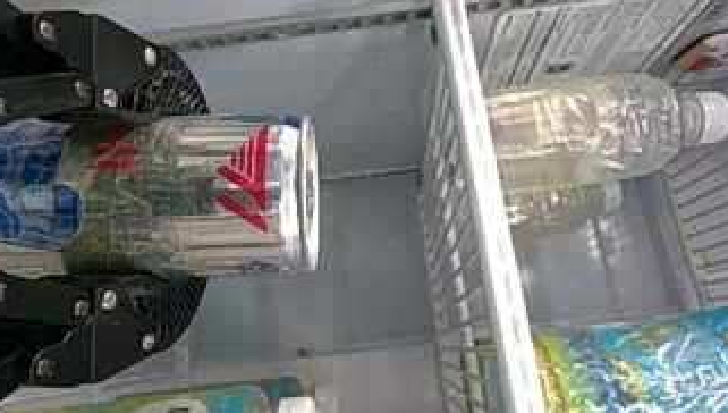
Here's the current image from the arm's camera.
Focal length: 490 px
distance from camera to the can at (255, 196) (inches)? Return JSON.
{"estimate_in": 6}
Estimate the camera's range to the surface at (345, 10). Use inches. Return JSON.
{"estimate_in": 11}
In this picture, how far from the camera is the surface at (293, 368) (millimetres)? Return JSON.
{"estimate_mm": 529}
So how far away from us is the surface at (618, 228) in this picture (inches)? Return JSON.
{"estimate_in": 22}
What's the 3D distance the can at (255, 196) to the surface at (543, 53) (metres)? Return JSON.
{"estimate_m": 0.29}
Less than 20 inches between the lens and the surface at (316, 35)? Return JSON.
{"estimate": true}
